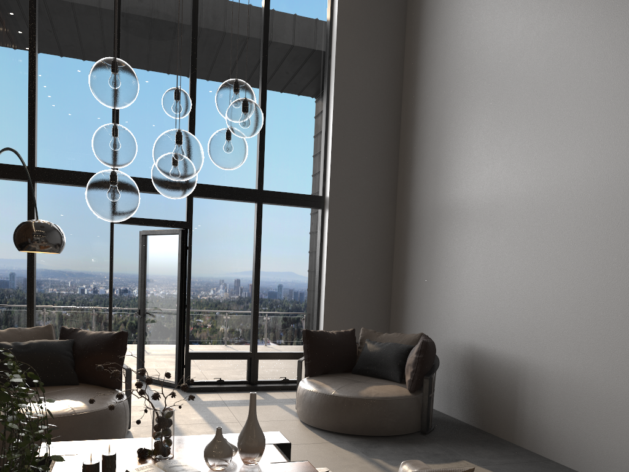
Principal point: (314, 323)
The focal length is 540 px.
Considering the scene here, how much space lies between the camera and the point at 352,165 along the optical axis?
691 centimetres

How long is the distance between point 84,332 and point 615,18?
194 inches

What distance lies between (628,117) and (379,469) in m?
3.10

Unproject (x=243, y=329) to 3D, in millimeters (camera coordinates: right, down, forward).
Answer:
(-911, 71, 6905)

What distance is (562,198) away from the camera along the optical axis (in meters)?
4.38

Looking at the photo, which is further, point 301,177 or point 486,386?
point 301,177

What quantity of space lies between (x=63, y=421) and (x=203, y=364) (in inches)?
119

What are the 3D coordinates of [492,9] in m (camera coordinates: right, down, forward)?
(1.75, -3.10, 5.30)

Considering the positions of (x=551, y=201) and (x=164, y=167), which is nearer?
(x=164, y=167)

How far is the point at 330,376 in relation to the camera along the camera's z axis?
5623 mm

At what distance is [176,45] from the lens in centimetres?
638

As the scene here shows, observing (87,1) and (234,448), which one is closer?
(234,448)

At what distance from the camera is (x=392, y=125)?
705cm

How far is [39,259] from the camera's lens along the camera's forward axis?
6090 millimetres

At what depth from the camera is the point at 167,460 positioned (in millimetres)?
2850

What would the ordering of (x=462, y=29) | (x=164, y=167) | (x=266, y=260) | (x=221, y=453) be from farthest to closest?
(x=266, y=260), (x=462, y=29), (x=221, y=453), (x=164, y=167)

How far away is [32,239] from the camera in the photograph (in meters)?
3.52

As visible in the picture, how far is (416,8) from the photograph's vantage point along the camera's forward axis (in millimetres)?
6756

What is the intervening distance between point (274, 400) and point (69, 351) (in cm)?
240

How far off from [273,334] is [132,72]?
4.59 meters

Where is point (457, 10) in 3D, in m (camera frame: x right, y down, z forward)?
(1.57, -3.42, 5.87)

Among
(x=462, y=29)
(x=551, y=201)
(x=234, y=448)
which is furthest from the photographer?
(x=462, y=29)

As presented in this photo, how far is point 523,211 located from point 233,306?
11.9 ft
